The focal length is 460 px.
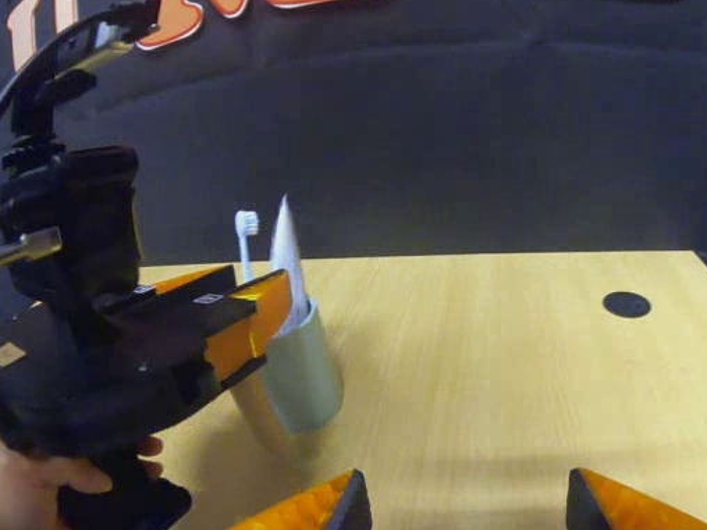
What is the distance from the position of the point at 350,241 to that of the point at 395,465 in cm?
38.8

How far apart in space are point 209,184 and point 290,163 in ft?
0.448

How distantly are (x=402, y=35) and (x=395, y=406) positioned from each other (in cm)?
41.2

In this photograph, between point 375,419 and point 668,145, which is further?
point 668,145

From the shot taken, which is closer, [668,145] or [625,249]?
[668,145]

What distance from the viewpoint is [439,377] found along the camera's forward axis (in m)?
0.354

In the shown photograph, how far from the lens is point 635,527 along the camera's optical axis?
0.081 meters

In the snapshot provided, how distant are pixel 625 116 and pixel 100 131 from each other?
0.733 m

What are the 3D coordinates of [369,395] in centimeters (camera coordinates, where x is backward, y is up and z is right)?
(-35.0, -12.0, 1.0)

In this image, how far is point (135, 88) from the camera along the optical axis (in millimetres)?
543

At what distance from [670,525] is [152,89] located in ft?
2.268

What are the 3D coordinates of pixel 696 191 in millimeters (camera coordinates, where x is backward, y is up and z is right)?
(-413, 111, 400)

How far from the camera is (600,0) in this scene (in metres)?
0.326

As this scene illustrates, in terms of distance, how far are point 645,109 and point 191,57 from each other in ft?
1.791

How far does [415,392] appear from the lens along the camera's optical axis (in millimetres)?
343

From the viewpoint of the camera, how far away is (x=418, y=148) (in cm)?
50.0

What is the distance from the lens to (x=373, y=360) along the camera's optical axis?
1.295 ft

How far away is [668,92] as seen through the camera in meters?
0.358

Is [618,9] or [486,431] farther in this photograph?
[618,9]

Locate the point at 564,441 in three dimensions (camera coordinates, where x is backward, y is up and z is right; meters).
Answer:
(-0.257, -0.137, 0.138)

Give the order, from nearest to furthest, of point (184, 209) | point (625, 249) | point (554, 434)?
point (554, 434)
point (625, 249)
point (184, 209)

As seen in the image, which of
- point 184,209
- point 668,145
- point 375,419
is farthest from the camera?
point 184,209

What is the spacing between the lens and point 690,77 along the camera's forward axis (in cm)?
33.6
